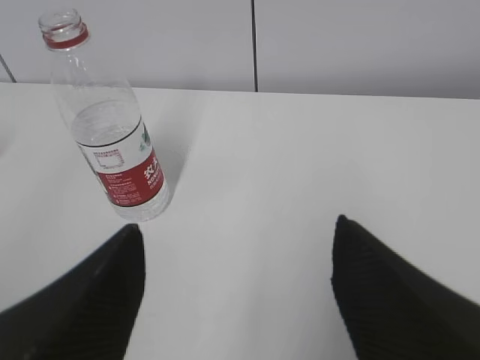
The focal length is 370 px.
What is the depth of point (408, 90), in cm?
54.2
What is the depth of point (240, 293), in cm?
35.1
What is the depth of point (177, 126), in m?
0.517
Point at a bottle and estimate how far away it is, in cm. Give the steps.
Location: (99, 108)
Endpoints: (70, 130), (135, 97)
Apparent size = √((135 - 70)² + (130 - 97)²) = 73 px
Physical size ≈ 6.0 cm
Depth = focal length · physical size / apparent size = 370 · 6.0 / 73 = 30.4 cm
